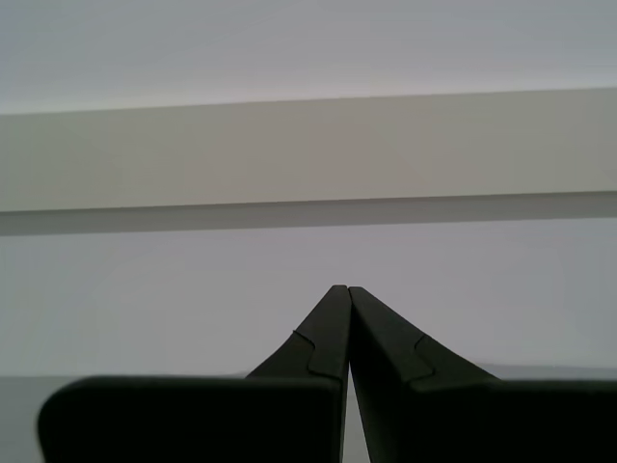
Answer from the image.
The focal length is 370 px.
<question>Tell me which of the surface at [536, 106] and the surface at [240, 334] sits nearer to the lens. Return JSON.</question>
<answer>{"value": "surface at [536, 106]"}</answer>
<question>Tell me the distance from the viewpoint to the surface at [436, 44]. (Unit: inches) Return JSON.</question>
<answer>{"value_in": 15.7}</answer>
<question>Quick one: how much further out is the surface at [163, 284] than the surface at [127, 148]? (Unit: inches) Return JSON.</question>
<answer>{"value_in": 3.2}</answer>
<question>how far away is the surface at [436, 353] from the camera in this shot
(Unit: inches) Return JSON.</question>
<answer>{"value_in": 2.6}</answer>
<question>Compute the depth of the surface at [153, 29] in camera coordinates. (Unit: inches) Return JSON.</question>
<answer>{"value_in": 15.6}</answer>
